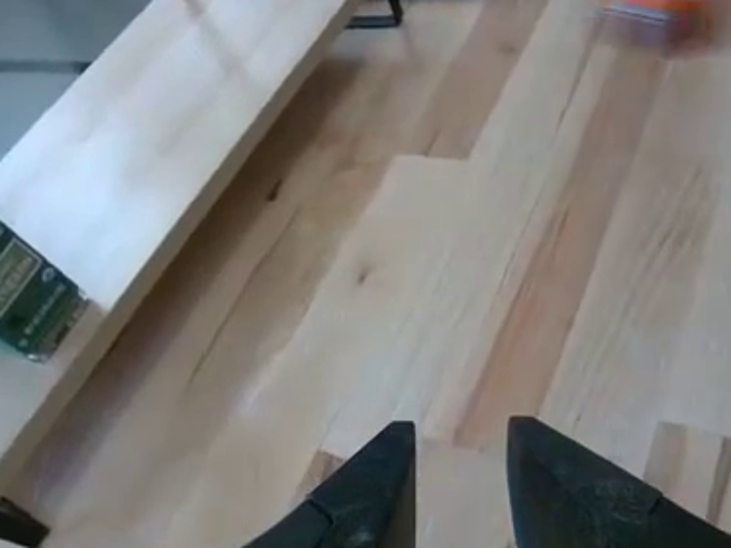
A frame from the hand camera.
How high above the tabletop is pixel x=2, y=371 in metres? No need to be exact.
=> 0.05
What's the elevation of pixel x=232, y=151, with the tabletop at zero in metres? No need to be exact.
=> 0.04
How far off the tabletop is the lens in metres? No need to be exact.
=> 0.24
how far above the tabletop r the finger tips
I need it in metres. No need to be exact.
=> 0.14
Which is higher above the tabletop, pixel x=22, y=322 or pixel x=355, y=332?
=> pixel x=22, y=322
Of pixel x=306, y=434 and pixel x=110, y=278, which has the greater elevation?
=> pixel x=110, y=278
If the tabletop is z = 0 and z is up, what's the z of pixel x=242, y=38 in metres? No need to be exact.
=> 0.04
